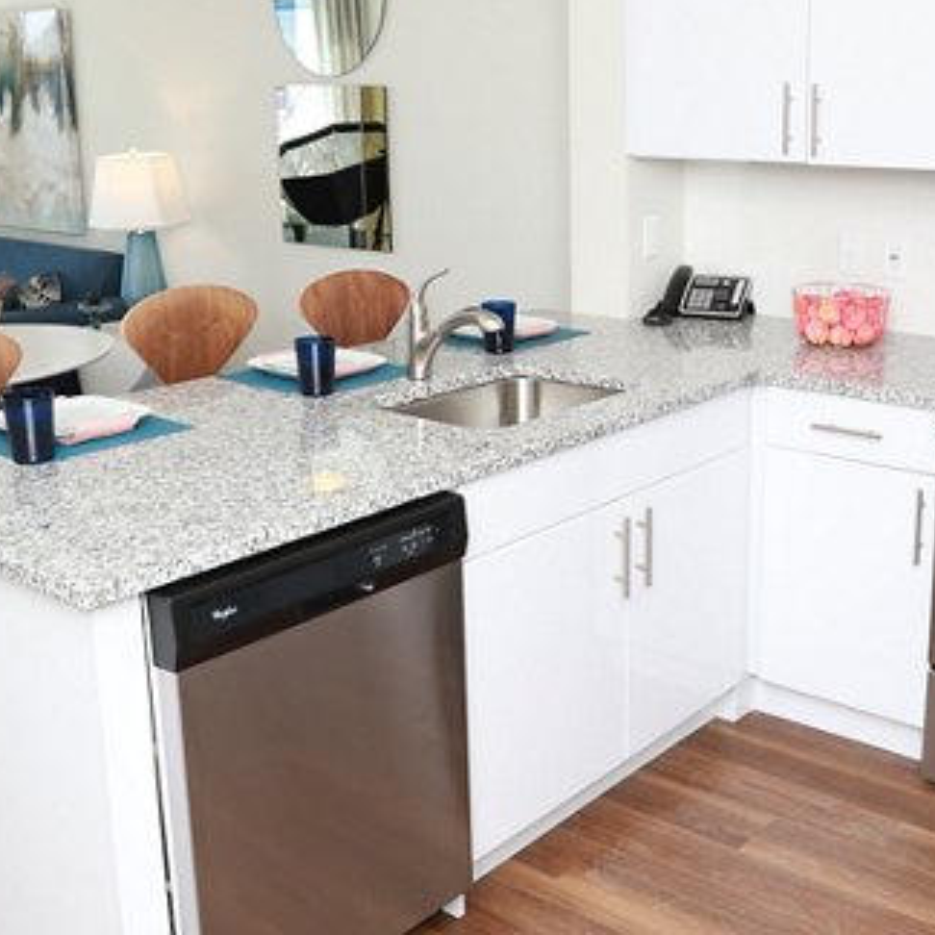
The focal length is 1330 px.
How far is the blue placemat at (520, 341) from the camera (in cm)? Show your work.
Endpoints: (449, 342), (588, 333)
Actual size ≈ 35.9 cm
Size in pixels = √((588 − 449)² + (342 − 333)²) = 139 px
Distance from the camera = focal length × actual size / size in pixels = 1330 × 35.9 / 139 = 343.5 cm
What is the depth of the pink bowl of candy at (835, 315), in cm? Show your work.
Endpoints: (793, 314), (889, 314)
Actual size ≈ 24.2 cm
Size in pixels = 889 − 793 = 96 px
Distance from the camera = focal length × actual size / size in pixels = 1330 × 24.2 / 96 = 335.3 cm
